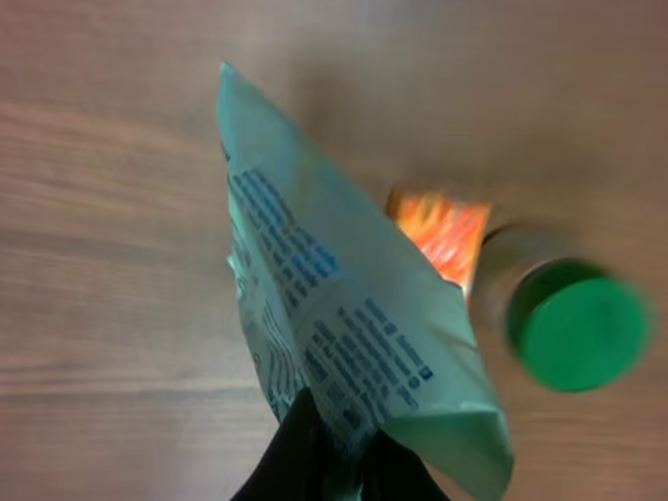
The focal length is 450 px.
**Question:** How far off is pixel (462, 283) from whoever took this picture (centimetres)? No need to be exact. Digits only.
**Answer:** 26

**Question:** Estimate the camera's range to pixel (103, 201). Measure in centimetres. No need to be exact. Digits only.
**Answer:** 27

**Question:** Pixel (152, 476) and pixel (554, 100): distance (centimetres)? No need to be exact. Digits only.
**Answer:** 38

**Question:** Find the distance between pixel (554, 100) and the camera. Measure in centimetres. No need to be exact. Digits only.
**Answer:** 25

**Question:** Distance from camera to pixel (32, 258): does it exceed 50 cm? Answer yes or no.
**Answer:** no

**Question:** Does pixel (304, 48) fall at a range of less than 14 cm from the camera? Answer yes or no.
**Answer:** no

